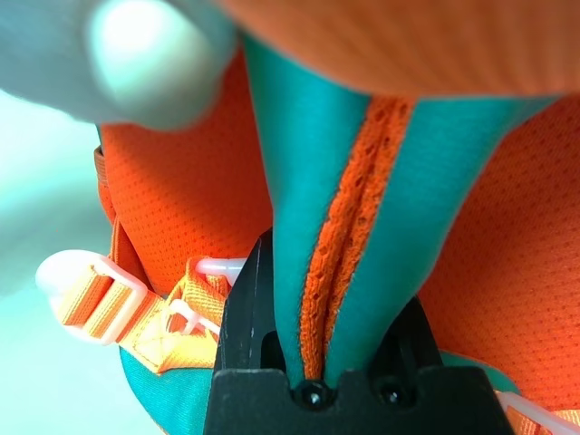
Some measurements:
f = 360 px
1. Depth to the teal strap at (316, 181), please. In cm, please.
5.8
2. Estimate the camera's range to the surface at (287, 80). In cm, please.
5.6
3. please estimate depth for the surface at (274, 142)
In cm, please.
6.2
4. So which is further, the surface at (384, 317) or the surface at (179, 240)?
surface at (179, 240)
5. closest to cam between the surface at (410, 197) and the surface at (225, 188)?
surface at (410, 197)
